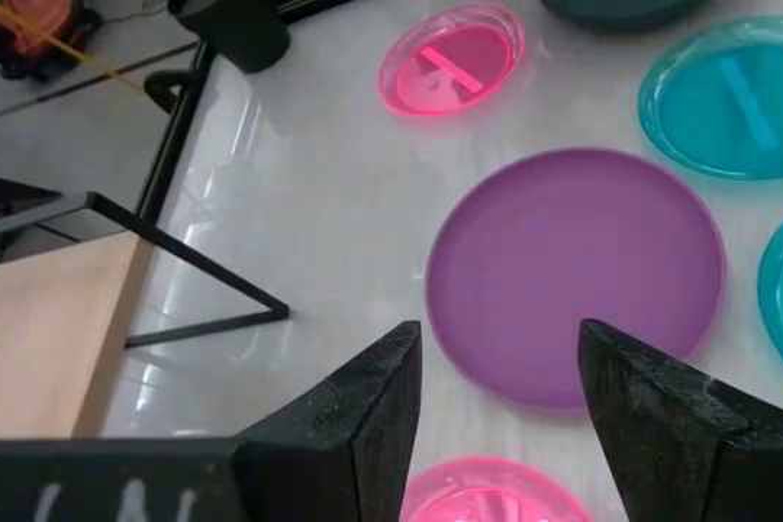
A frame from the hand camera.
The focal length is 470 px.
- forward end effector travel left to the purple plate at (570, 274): 21.4 centimeters
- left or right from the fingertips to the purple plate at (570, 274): Right
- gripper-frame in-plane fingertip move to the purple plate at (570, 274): Right 6.8 centimeters, down 6.4 centimeters
